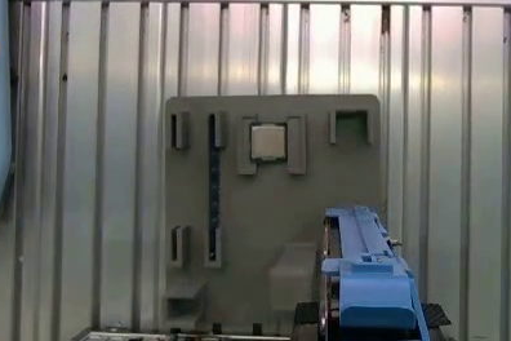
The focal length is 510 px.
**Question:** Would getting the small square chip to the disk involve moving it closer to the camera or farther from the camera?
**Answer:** closer

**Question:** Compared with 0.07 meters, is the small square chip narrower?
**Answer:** Yes

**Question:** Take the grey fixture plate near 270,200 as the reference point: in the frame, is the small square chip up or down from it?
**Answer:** up

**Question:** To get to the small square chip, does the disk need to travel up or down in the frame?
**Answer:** up

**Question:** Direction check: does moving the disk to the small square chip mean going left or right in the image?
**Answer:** left

